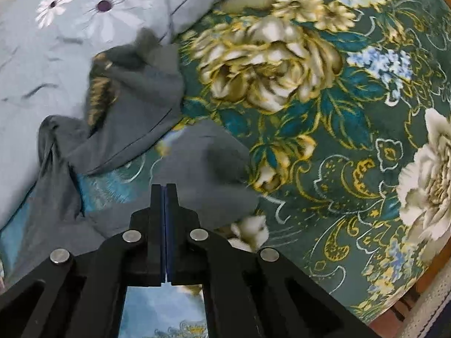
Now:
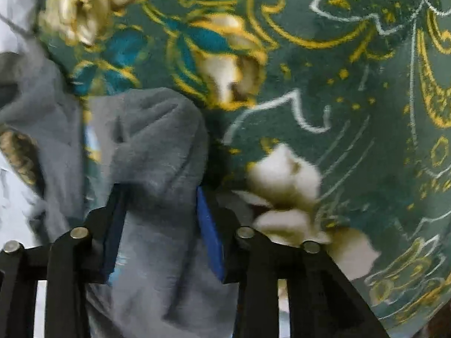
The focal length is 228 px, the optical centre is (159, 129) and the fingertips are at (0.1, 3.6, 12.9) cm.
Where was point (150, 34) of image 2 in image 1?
[252, 132]
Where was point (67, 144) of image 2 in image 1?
[148, 128]
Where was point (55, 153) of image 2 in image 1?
[128, 121]
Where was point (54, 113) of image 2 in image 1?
[161, 107]
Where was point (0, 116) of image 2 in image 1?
[122, 73]
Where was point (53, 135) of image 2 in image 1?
[143, 115]
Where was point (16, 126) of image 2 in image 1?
[120, 85]
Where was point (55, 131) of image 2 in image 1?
[147, 114]
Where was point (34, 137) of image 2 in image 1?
[119, 99]
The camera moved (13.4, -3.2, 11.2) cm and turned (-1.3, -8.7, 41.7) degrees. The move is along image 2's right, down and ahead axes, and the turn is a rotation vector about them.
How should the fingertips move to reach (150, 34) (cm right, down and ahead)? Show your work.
Match in image 1: (252, 132)
Lens distortion: small
Corrected for the turn = (252, 132) rotated by (1.3, 8.7, -41.7) degrees = (267, 47)
Disparity in x = 267 − 150 = 117 px
Pixels from centre = 267 − 159 = 108 px
Depth = (focal length × move right − pixels from centre × move ahead) ÷ disparity = (228 × 13.4 − 108 × 11.2) ÷ 117 = (3055.2 − 1209.6) ÷ 117 = 1845.6 ÷ 117 = 15.8 cm
Right of the camera ≈ -0.7 cm
Down from the camera ≈ -7.0 cm
Offset = (right, down, depth) − fingertips = (-0.7, -7.0, 15.8) − (0.1, 3.6, 12.9) = (-0.8, -10.6, 2.9) cm
Would the fingertips close on that exact spot? no
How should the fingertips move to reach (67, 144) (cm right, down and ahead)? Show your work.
Match in image 1: (148, 128)
Lens distortion: small
Corrected for the turn = (148, 128) rotated by (1.3, 8.7, -41.7) degrees = (180, 119)
Disparity in x = 180 − 67 = 113 px
Pixels from centre = 180 − 159 = 21 px
Depth = (focal length × move right − pixels from centre × move ahead) ÷ disparity = (228 × 13.4 − 21 × 11.2) ÷ 113 = (3055.2 − 235.2) ÷ 113 = 2820 ÷ 113 = 25.0 cm
Right of the camera ≈ -10.8 cm
Down from the camera ≈ 1.7 cm
Offset = (right, down, depth) − fingertips = (-10.8, 1.7, 25.0) − (0.1, 3.6, 12.9) = (-10.9, -1.9, 12.1) cm
Would the fingertips close on that exact spot? no
